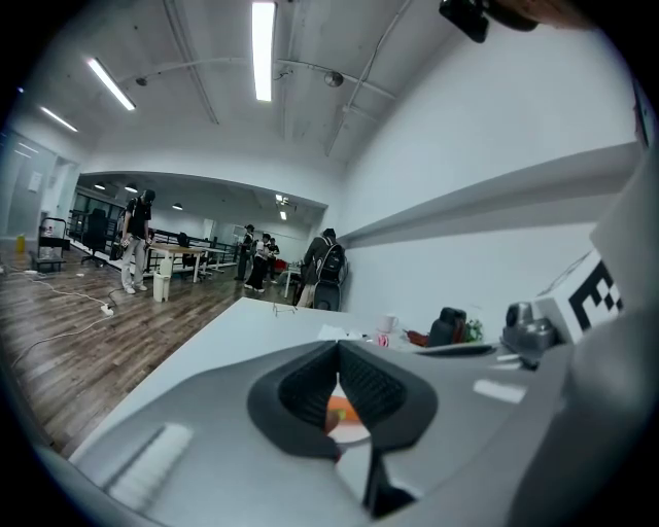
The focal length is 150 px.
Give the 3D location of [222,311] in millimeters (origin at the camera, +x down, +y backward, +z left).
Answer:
(684, -1873, 1515)

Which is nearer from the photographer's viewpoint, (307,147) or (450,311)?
(450,311)

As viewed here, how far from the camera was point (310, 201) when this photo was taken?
101.87 inches

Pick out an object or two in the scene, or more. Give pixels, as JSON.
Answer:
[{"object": "plate", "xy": [352, 435]}, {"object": "sausage", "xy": [342, 415]}]

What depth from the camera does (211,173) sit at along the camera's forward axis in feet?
6.575

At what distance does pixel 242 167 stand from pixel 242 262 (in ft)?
7.356

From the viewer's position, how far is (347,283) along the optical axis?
6.397 ft

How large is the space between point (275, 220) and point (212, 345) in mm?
4478

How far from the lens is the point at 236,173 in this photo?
84.11 inches

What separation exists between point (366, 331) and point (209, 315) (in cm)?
199.1

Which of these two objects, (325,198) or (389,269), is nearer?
(389,269)

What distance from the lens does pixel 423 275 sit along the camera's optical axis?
89.6cm

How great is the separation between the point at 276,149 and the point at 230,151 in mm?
811

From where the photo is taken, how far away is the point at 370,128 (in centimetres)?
178.9

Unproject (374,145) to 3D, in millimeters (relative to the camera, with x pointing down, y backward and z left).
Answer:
(-1417, -1599, -515)

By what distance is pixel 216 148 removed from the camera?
1.980m

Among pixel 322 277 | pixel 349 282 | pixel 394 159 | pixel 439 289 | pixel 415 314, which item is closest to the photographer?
pixel 439 289

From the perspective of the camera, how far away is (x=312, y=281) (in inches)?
63.98
